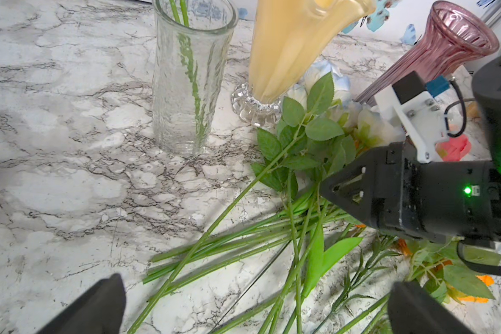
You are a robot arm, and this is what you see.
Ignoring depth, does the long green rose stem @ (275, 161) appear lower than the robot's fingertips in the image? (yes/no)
no
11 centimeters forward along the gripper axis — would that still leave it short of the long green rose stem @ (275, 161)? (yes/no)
yes
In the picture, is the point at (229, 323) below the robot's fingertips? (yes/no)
yes
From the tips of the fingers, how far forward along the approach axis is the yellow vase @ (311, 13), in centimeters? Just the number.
23.6
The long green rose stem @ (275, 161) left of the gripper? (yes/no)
no
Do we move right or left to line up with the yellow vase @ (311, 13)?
right
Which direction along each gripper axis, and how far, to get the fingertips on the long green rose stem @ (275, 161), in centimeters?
right: 2.7, down: 12.0, forward: 26.5
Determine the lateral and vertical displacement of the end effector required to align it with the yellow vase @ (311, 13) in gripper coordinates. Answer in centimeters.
right: 5.6, up: 5.9
